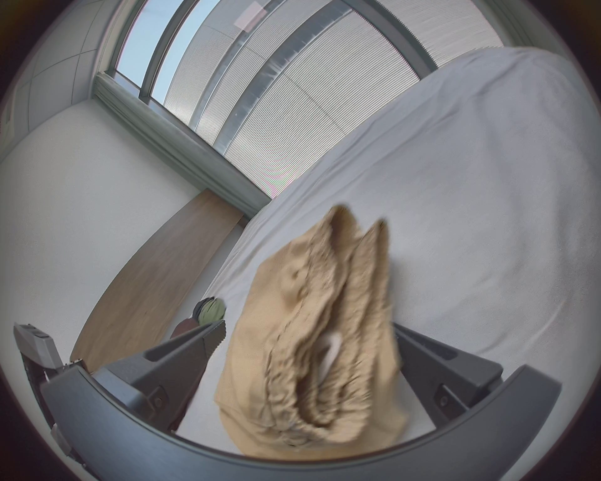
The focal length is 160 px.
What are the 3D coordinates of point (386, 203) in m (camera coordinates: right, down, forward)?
(0.108, -0.046, 0.186)

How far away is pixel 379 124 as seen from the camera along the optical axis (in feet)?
1.469

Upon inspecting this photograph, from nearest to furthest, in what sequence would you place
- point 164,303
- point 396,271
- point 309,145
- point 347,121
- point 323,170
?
point 396,271
point 323,170
point 164,303
point 347,121
point 309,145

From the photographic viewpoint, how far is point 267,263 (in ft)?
0.912

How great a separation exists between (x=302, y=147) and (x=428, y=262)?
1.103 m

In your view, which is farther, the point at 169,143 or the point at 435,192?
the point at 169,143

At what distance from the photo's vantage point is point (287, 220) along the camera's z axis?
18.24 inches

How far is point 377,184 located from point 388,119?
39.9 centimetres

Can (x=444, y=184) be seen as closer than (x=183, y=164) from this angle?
Yes

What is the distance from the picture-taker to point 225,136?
1.017 metres

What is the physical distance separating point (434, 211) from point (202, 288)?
1.088 m

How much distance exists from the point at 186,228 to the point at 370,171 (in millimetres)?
1131

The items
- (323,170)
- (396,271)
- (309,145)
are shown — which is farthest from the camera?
(309,145)

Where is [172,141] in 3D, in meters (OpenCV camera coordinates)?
(-0.971, -0.748, 0.906)

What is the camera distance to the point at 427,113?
235mm

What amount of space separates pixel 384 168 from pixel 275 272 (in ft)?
0.811

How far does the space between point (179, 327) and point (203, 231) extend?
0.766 metres

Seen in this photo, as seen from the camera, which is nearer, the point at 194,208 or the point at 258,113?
the point at 258,113

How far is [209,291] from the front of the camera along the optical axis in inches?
29.02

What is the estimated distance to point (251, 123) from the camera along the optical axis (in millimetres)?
939

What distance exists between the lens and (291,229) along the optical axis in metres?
0.397

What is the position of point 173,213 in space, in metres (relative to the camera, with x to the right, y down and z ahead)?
(-0.917, -0.197, 0.987)

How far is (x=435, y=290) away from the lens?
0.288 ft
